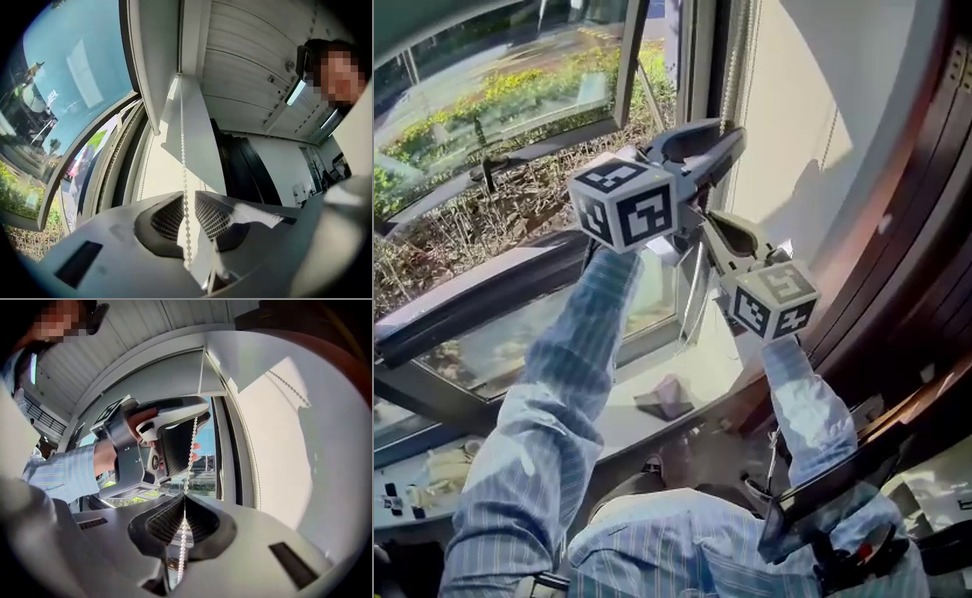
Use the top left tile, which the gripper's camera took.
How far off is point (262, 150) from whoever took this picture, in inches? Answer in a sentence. The distance between the lens and point (262, 150) is 69.3 inches.
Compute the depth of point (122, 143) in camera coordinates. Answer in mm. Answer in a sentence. The distance from the camera to point (122, 143) is 197 millimeters.
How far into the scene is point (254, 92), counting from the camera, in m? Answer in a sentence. The camera is separated from point (254, 92) by 1.222 meters.
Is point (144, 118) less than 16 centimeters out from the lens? nope
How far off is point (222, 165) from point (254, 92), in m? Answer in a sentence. Point (222, 165) lies at a distance from point (254, 92) of about 1.796 meters.
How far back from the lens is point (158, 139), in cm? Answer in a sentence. The distance from the camera to point (158, 139) is 30.0 centimeters.
